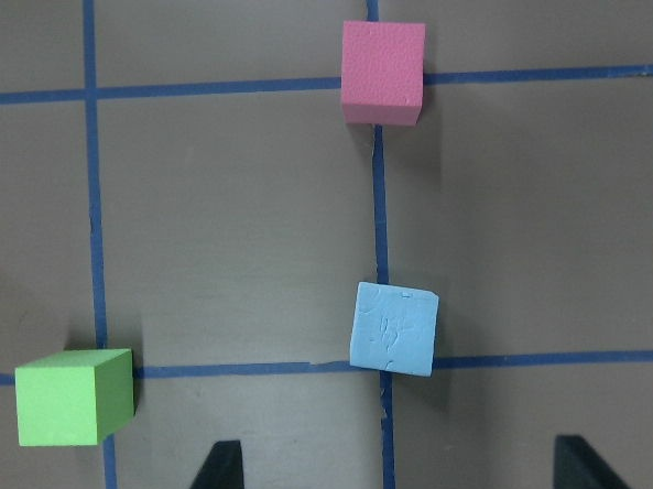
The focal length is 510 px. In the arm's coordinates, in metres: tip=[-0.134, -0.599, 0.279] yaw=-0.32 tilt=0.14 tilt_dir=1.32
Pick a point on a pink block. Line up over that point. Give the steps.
Pink block: pixel (382, 52)
Going straight down, the gripper lands at: (378, 351)
Error right in the picture ≈ 0.008 m
Error up in the picture ≈ 0.214 m
Picture right, in the arm's axes = (cos(yaw), sin(yaw)) = (cos(-0.32), sin(-0.32)) = (0.949, -0.315)
Picture up, in the arm's axes = (-sin(yaw), cos(yaw)) = (0.315, 0.949)
Move = error right * picture right + error up * picture up = 0.008 * (0.949, -0.315) + 0.214 * (0.315, 0.949) = (0.075, 0.201) m
Target = tip + move = (-0.134, -0.599) + (0.075, 0.201) = (-0.059, -0.398) m
Distance to move = sqrt(0.075^2 + 0.201^2) = 0.215 m
Lined up already (within 0.02 m)? 0.215 >= 0.02, so no
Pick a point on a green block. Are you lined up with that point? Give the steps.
Green block: pixel (74, 393)
Going straight down, the gripper lands at: (378, 351)
Error right in the picture ≈ -0.224 m
Error up in the picture ≈ -0.026 m
Picture right, in the arm's axes = (cos(yaw), sin(yaw)) = (cos(-0.32), sin(-0.32)) = (0.949, -0.315)
Picture up, in the arm's axes = (-sin(yaw), cos(yaw)) = (0.315, 0.949)
Move = error right * picture right + error up * picture up = -0.224 * (0.949, -0.315) + (-0.026) * (0.315, 0.949) = (-0.221, 0.046) m
Target = tip + move = (-0.134, -0.599) + (-0.221, 0.046) = (-0.355, -0.553) m
Distance to move = sqrt((-0.221)^2 + 0.046^2) = 0.226 m
Lined up (within 0.02 m)? 0.226 >= 0.02, so no
